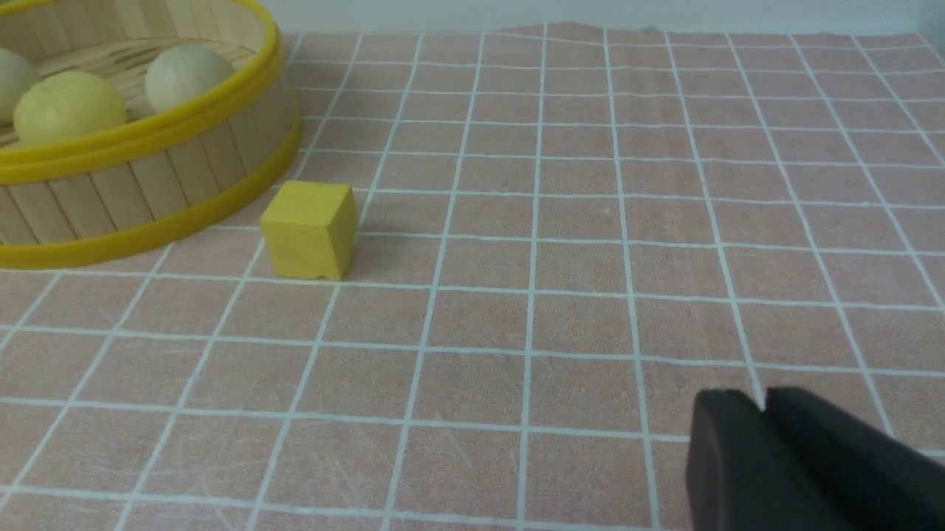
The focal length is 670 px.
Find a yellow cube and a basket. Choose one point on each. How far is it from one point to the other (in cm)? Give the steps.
Yellow cube: pixel (310, 216), depth ≈ 31.9 cm
Basket: pixel (113, 192), depth ≈ 33.3 cm
Offset across the image ≈ 10.1 cm
Depth offset = 33.3 − 31.9 = 1.4 cm
Total distance = √(offset across the image² + depth offset²) = √(10.1² + 1.4²) = 10.2 cm
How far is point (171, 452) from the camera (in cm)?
26.7
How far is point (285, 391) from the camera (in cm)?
28.8
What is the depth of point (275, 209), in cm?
32.3
